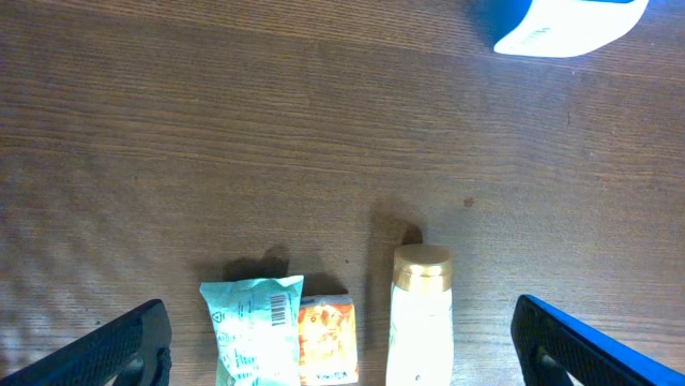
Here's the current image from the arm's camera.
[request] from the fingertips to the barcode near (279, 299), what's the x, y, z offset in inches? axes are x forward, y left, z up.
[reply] (7.2, 2.0, -2.0)
